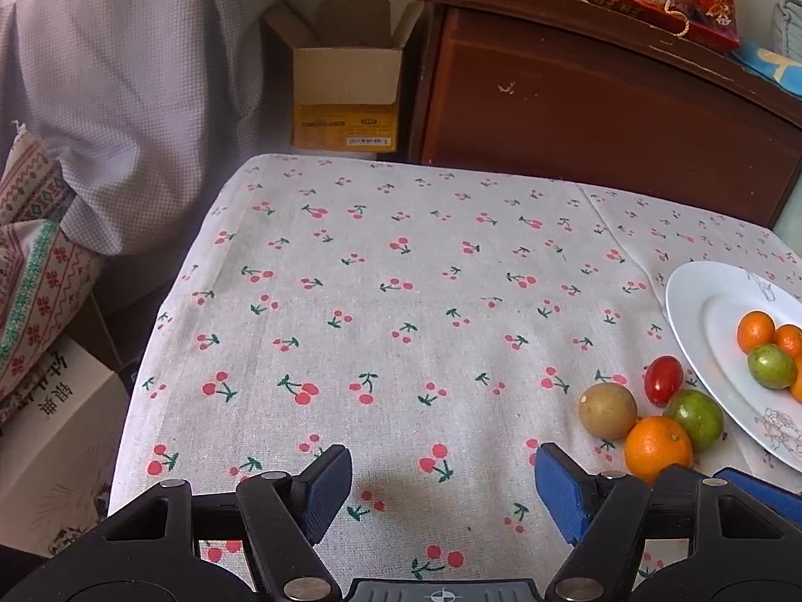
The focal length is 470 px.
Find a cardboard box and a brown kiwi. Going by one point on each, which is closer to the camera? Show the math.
Cardboard box: pixel (347, 77), depth ≈ 44.9 cm
Brown kiwi: pixel (608, 411), depth ≈ 19.3 cm
Comparison: 19.3 < 44.9
Answer: brown kiwi
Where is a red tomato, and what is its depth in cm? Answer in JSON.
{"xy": [662, 379], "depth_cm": 22.0}
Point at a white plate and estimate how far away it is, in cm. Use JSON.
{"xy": [690, 310], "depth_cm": 27.7}
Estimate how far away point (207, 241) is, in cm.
25.3
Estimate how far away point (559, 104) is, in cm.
37.2
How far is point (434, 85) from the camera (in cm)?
36.6
